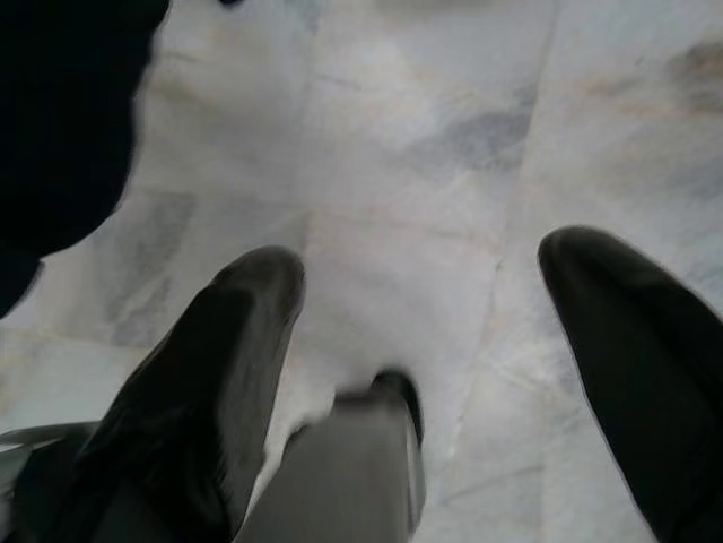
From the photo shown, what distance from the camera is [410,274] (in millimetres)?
660

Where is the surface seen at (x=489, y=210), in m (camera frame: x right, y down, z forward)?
(0.179, -0.079, 0.649)

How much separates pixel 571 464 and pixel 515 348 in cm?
18.2

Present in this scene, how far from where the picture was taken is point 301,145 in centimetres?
66.6

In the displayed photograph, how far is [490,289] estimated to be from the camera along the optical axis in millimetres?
651

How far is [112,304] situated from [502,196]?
61.0 centimetres

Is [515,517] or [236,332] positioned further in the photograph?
[515,517]

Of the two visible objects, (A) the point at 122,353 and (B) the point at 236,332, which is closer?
(B) the point at 236,332

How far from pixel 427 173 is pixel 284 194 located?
21.1 centimetres

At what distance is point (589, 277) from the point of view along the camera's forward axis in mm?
83

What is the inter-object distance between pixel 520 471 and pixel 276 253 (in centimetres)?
66.7

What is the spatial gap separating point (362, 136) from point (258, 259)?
59.6cm

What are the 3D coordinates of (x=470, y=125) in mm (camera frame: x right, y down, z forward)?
(151, -199, 643)

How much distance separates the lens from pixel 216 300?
2.85 inches

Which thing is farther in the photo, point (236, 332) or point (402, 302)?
point (402, 302)

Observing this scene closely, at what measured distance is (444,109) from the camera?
644 millimetres

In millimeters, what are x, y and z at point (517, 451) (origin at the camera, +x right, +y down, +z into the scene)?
(218, 263, 643)

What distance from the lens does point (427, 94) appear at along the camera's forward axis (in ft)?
2.117

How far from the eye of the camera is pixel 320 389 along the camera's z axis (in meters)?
0.670

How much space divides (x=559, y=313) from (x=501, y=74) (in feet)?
2.050

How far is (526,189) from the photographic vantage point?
0.644 metres
